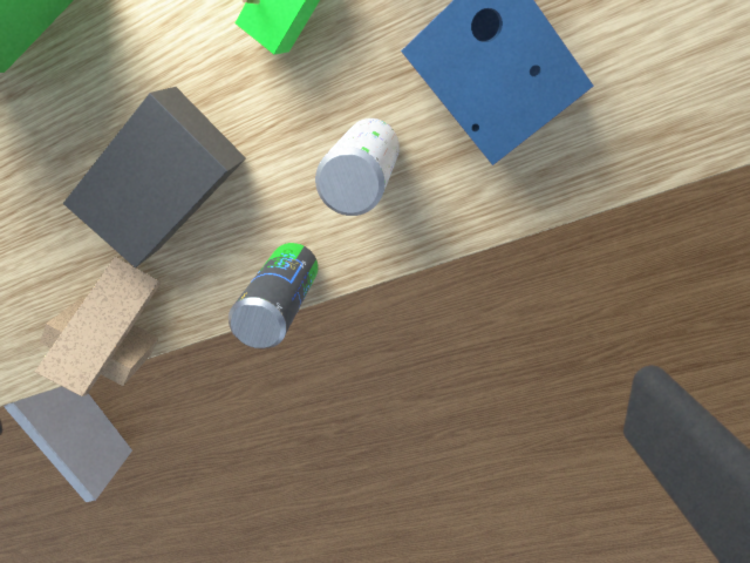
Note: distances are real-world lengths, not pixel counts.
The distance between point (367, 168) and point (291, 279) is 15.9 centimeters.
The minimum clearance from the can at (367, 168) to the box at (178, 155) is 10.4 centimeters.
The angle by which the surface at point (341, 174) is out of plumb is 90°.
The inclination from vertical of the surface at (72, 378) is 50°.
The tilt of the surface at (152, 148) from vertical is 90°.
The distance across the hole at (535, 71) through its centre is 0.9 centimeters.
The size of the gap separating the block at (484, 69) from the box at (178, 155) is 19.0 centimeters.
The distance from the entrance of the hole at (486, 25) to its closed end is 2.9 centimeters.
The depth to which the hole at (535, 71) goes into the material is 0.6 centimeters.
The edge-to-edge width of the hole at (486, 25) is 2.4 centimeters.
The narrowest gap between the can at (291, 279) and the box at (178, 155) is 8.7 centimeters.
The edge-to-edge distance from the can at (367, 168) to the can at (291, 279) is 10.4 centimeters.
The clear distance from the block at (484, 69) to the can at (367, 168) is 5.4 centimeters.
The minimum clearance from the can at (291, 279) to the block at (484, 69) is 20.6 centimeters.
